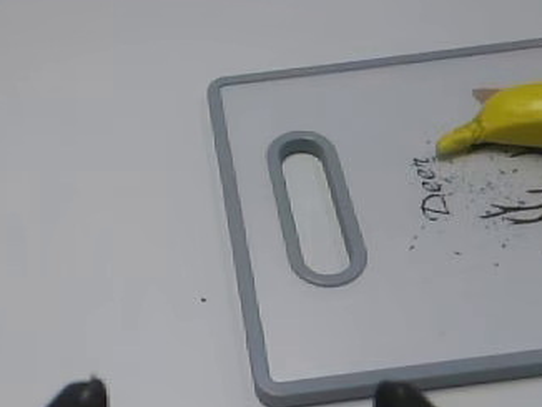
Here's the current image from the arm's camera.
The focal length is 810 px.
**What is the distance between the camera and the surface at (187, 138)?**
About 19.5 in.

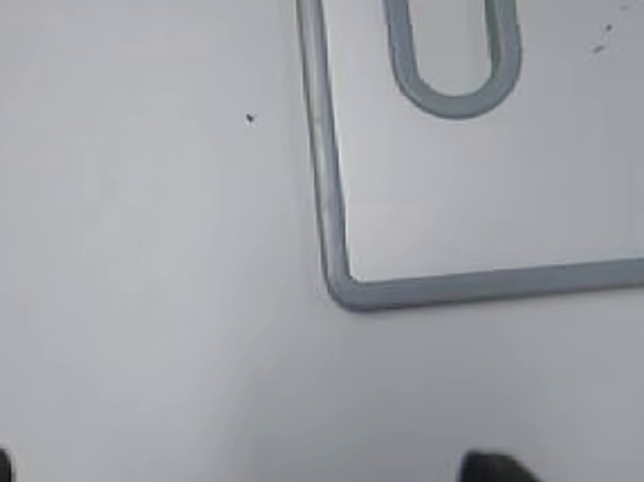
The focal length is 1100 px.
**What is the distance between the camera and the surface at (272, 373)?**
About 13.8 in.

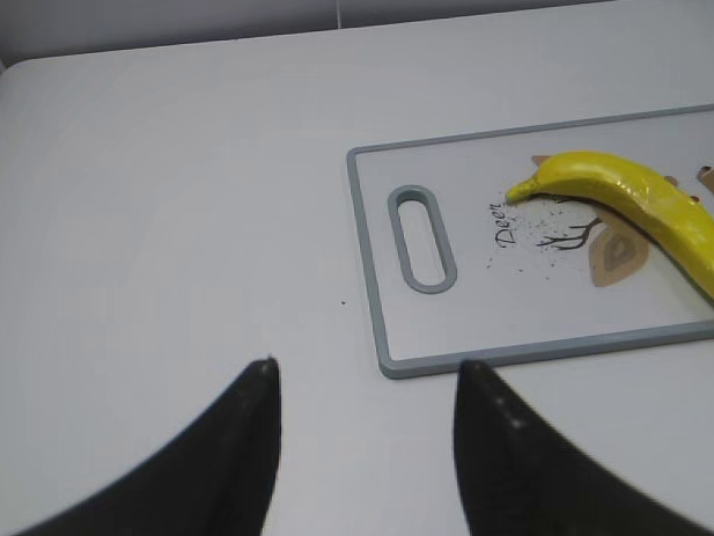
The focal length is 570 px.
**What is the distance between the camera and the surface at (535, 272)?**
About 16.5 in.

